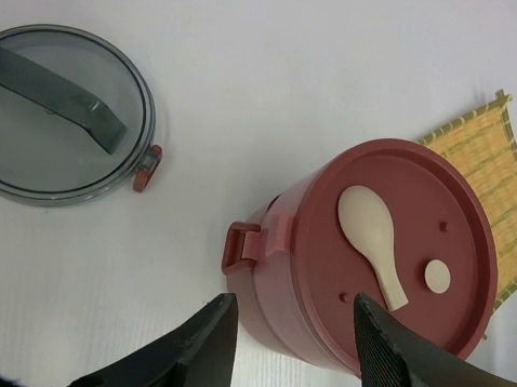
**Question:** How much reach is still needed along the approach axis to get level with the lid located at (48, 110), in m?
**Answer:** 0.192 m

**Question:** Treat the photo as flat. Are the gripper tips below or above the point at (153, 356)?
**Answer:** above

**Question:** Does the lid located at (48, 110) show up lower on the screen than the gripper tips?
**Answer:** no

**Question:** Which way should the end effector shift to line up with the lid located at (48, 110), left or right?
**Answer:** left

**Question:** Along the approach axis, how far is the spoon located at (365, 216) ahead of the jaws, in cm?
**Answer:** 8.8 cm

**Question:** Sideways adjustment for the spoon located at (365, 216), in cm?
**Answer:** right: 4.1 cm

